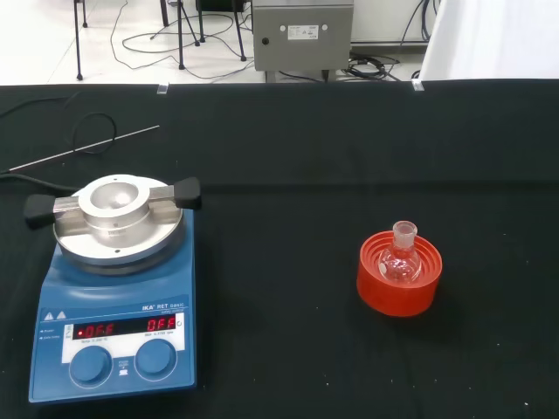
camera to pixel (124,139) distance pls
Roughly is fine.
903 mm.

camera to the stand located at (398,283) distance pls
Roughly is fine.
614 mm.

camera to the flask located at (402,257) distance pls
Roughly is fine.
615 mm.

